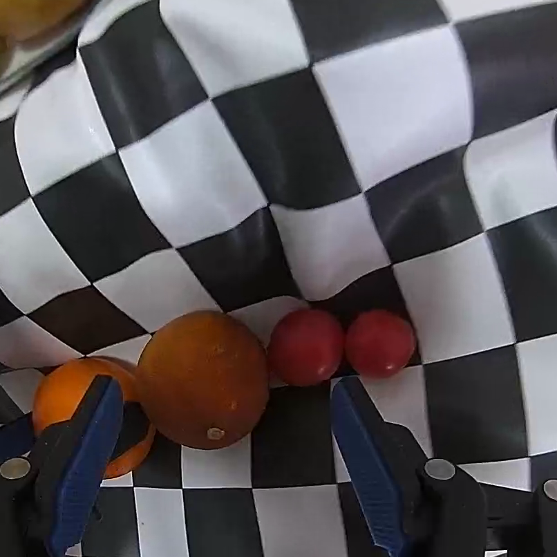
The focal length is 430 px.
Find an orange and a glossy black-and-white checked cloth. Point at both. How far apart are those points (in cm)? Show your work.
Orange: at (202, 374), depth ≈ 14.8 cm
Glossy black-and-white checked cloth: at (394, 65), depth ≈ 9.3 cm
Gap across the image ≈ 10.2 cm
Depth gap = 14.8 - 9.3 = 5.5 cm
Distance = sqrt(gap across the image^2 + depth gap^2) = sqrt(10.2^2 + 5.5^2) = 11.6 cm
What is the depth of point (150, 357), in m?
0.16
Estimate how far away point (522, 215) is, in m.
0.12
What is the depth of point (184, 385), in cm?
14.8
